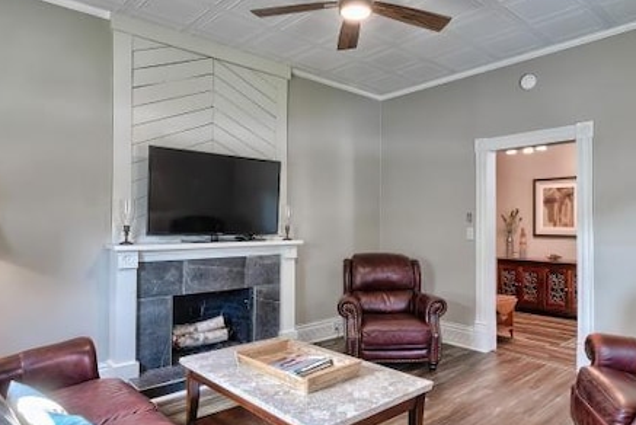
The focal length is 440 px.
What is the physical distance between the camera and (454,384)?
3498 millimetres

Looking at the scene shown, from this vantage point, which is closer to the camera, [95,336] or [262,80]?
[95,336]

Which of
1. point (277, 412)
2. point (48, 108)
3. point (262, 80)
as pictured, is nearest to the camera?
point (277, 412)

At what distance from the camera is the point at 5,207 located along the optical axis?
3.20 metres

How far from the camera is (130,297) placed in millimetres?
3489

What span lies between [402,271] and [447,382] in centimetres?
124

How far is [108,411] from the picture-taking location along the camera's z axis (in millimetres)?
1964

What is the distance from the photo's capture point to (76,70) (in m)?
3.49

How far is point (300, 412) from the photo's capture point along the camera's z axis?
1.88 meters

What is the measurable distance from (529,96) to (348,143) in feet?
6.56

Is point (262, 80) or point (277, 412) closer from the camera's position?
point (277, 412)

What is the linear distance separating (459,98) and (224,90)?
8.04ft

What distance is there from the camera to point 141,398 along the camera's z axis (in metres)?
2.11

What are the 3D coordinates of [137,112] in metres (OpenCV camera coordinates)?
(-1.47, -0.81, 3.75)

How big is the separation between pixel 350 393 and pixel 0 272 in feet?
8.63

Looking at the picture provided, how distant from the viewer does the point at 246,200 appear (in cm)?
413

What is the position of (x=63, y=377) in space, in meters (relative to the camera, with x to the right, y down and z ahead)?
(-1.28, 0.84, 2.28)

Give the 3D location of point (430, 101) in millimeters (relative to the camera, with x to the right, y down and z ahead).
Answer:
(1294, -1269, 5016)

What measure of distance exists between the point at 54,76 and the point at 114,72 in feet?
1.36

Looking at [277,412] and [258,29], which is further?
[258,29]

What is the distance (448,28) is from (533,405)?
3020 mm

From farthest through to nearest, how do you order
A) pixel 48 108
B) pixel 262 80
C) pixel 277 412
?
pixel 262 80, pixel 48 108, pixel 277 412

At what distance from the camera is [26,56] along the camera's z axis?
130 inches
